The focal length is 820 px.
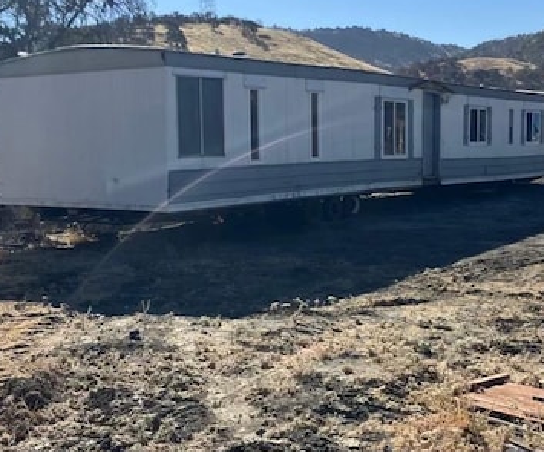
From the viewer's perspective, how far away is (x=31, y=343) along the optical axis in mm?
6170

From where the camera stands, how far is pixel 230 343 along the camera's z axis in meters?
6.08

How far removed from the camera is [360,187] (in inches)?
552

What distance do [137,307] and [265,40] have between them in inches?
1588

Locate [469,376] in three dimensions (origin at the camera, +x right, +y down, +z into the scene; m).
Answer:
(1.20, 0.91, 5.13)

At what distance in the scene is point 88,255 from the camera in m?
10.5

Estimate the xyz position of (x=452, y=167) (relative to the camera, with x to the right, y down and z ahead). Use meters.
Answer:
(3.72, -1.21, 17.15)

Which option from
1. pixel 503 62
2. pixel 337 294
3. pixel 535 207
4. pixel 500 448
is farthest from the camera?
pixel 503 62

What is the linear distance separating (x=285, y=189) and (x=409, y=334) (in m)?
6.21

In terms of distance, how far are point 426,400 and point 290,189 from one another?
308 inches

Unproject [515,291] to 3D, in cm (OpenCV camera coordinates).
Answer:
(225, 61, 778)

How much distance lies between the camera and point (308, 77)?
1277 cm

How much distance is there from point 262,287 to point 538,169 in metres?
14.9

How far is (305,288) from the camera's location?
8221 millimetres

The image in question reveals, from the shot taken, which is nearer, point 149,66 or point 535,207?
point 149,66

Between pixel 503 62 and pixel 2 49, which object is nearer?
pixel 2 49

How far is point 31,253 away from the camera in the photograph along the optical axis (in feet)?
34.5

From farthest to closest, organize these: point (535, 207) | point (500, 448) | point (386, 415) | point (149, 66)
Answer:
point (535, 207), point (149, 66), point (386, 415), point (500, 448)

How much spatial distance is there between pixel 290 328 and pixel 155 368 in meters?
1.37

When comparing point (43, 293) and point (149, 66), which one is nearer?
point (43, 293)

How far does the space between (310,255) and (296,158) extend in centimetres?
250

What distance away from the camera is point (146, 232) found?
1250 centimetres

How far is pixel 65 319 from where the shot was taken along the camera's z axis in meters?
6.94
